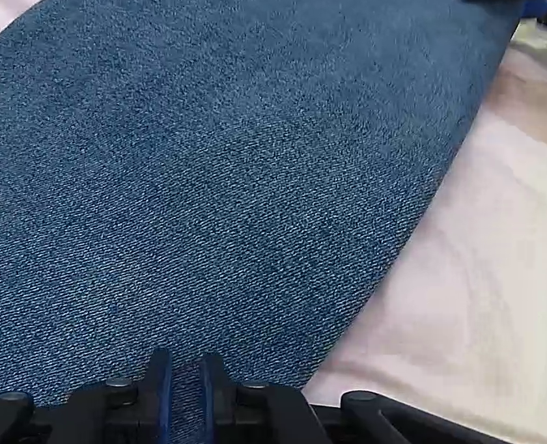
Depth-wise, which is further back, point column 379, row 4 or point column 243, row 82?
Answer: point column 379, row 4
If I'm looking through this camera, how far away is the pants at column 128, row 152, in metres? Number only.
Answer: 0.184
Am I right that point column 382, row 116 is closer to the camera than point column 418, row 30, or not?
Answer: Yes.
how much behind point column 294, row 81 is point column 402, row 10
Answer in metres. Number only.
Answer: 0.045
Give me the depth of point column 301, row 191. Answer in metres. Number only.
Answer: 0.183
Please estimate how far the pants at column 128, row 152 lies from point column 243, row 82. Answer in metres. Number only.
Answer: 0.062
How far off is point column 382, row 116 from point column 301, row 191, in metres? Number only.
Answer: 0.059
